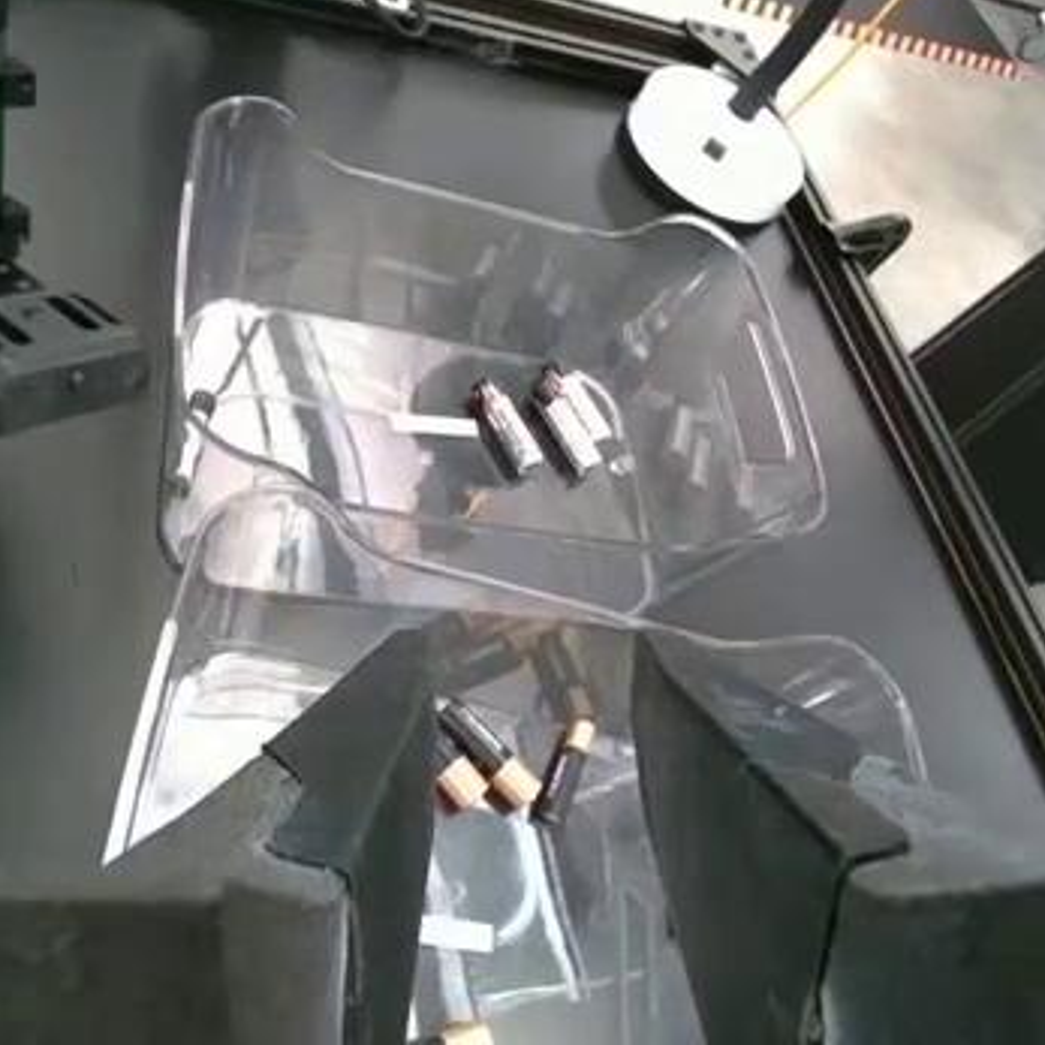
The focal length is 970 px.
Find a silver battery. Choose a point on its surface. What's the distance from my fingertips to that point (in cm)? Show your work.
Where the fingertips would meet: at (531, 673), depth ≈ 10.9 cm
Silver battery: at (492, 408), depth ≈ 47.0 cm
Forward = object depth - fingertip depth = 47.0 - 10.9 = 36.1 cm
Right of the fingertips ≈ 1.6 cm
Down from the fingertips ≈ -6.8 cm
Distance = √(forward² + right² + down²) = √(36.1² + 1.6² + (-6.8)²) = 36.8 cm
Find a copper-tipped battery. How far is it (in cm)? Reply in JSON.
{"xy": [564, 763], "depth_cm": 37.4}
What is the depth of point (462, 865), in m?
0.357
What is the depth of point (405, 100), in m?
0.597
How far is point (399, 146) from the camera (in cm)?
57.1
